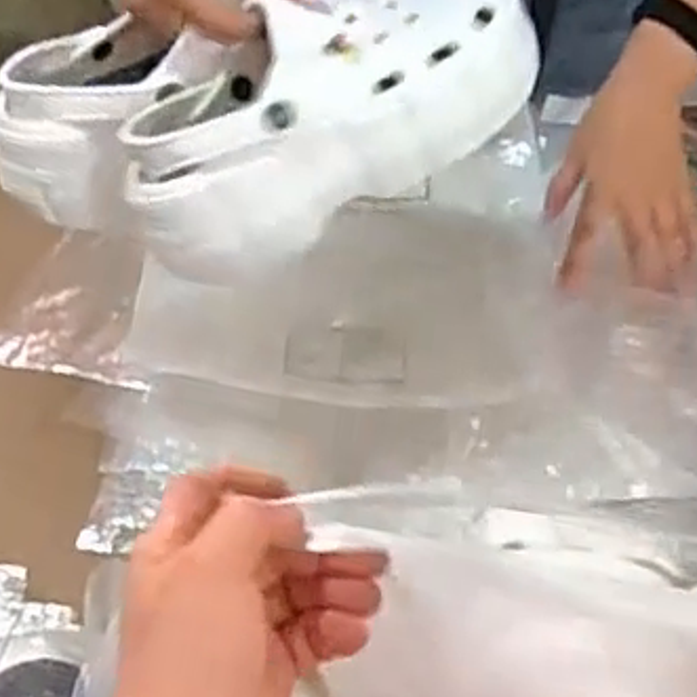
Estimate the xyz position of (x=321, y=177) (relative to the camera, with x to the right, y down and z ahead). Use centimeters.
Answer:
(-1.5, -9.2, 67.2)

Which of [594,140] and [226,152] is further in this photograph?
[594,140]

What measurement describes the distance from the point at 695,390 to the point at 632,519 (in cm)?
30.1

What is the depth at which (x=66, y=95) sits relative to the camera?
74.0 centimetres

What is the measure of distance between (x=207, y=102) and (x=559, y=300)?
0.932 feet

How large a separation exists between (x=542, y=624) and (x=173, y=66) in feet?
1.316

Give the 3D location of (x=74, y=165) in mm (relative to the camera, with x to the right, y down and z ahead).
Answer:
(-155, -104, 709)

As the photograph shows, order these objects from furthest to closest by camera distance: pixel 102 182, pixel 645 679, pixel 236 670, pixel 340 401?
pixel 340 401 > pixel 102 182 > pixel 645 679 > pixel 236 670

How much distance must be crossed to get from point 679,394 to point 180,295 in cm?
34.8

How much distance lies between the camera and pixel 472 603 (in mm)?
440

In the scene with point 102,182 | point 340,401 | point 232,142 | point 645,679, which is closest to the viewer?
point 645,679

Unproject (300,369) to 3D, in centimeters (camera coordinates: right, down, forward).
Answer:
(-3.2, 1.4, 82.9)

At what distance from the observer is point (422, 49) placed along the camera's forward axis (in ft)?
2.227

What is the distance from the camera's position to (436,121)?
0.679 m

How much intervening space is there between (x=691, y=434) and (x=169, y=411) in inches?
13.25

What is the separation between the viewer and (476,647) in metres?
0.443

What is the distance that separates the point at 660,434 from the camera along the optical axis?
0.754 m

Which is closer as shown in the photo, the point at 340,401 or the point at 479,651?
the point at 479,651

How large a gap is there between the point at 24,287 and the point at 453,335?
1.067 ft

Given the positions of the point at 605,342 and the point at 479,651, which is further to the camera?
the point at 605,342

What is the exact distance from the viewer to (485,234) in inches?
36.38

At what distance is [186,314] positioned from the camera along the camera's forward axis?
2.836 ft

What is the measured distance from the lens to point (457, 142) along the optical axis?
688 mm
